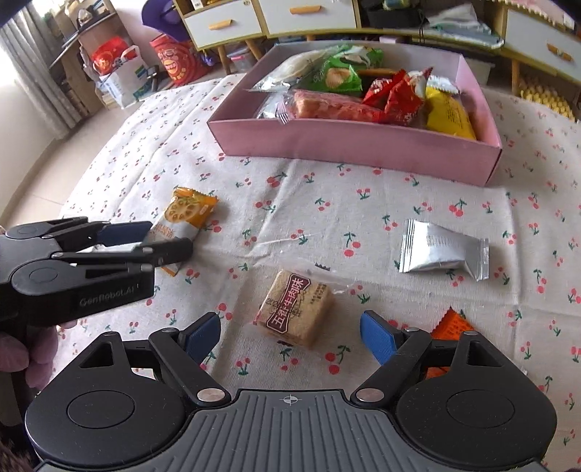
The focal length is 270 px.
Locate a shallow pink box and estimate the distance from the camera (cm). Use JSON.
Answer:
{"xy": [348, 143], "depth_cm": 20.0}

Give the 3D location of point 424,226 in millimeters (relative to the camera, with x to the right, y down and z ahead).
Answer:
(90, -16, 168)

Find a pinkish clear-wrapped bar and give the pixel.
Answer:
(334, 107)

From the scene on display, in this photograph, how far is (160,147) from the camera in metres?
0.307

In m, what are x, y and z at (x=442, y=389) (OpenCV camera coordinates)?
(0.037, 0.035, 0.053)

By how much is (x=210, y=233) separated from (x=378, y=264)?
13.2cm

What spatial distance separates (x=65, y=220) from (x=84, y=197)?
0.656 feet

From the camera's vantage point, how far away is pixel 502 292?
0.459ft

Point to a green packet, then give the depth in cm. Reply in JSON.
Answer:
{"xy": [335, 76], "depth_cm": 23.1}

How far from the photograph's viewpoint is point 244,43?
0.959m

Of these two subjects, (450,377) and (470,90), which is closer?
(450,377)

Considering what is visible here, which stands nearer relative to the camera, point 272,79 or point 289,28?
point 272,79

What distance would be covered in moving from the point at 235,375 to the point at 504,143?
12.48 inches

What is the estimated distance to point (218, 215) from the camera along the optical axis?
0.220 m

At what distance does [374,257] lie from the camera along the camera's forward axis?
0.576 feet

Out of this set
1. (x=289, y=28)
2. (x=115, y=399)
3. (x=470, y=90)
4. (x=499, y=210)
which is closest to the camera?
(x=115, y=399)

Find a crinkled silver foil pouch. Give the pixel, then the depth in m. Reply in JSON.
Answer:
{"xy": [441, 250], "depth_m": 0.154}

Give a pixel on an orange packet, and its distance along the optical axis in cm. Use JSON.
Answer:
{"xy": [448, 326], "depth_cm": 13.9}

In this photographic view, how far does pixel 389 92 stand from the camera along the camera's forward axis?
18.1cm

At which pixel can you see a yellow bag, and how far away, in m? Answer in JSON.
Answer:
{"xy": [448, 116], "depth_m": 0.180}

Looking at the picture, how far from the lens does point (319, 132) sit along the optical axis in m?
0.198

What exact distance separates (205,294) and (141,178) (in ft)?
0.656

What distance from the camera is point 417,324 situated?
0.485 feet
